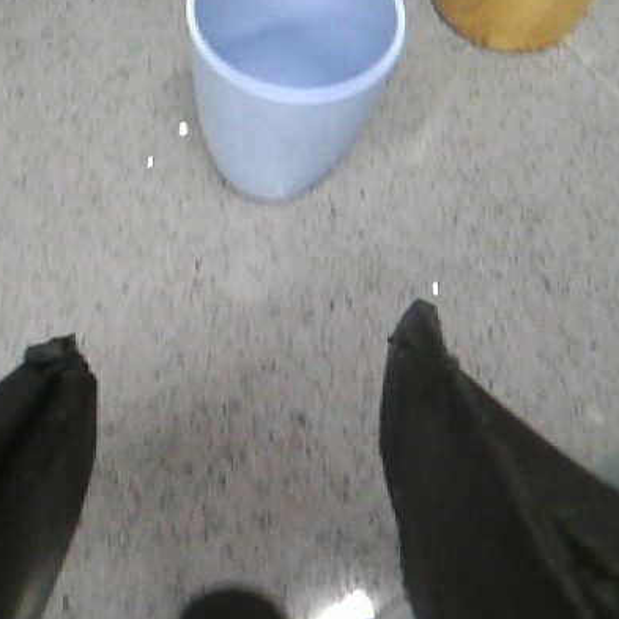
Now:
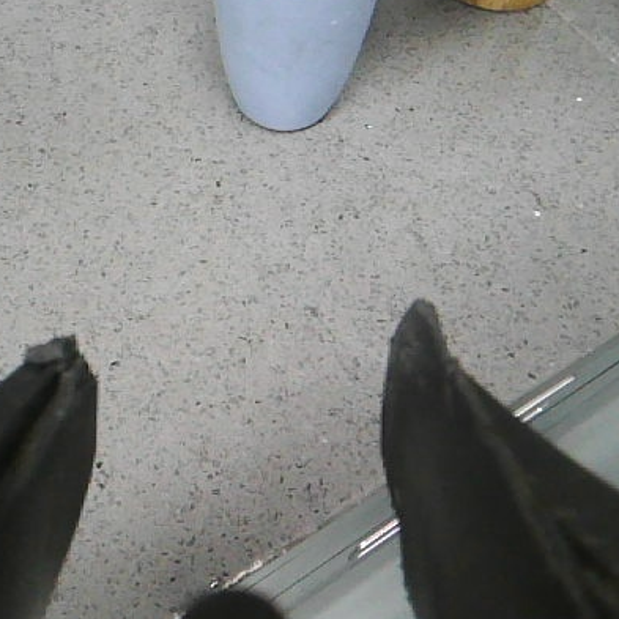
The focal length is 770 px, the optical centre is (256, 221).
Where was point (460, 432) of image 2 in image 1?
on the gripper
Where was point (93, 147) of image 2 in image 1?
[57, 220]
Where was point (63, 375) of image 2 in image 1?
on the gripper
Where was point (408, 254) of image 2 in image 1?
hidden
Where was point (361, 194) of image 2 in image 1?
[354, 279]
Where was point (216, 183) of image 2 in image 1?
[195, 265]
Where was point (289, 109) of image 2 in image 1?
[276, 186]
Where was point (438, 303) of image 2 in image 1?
hidden
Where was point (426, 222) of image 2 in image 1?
hidden
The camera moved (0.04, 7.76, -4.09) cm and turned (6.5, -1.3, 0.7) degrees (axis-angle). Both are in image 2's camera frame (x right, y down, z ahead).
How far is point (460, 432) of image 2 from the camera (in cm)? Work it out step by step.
In image 1: it moves with the camera, so can't triangulate
Depth: about 9.3 cm
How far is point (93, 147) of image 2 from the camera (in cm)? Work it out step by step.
In image 1: (57, 220)
Lens distortion: small
Corrected for the turn = (57, 220) rotated by (-6.5, 1.3, -0.7) degrees = (75, 310)
Disparity in y = 310 - 147 = 163 px
Pixels from centre = 310 - 221 = 89 px
Depth = (focal length * move down - pixels from centre * move ahead) / disparity = (770 * 7.76 - 89 * (-4.09)) / 163 = (5975.2 - (-364.01)) / 163 = 6339.21 / 163 = 38.9 cm
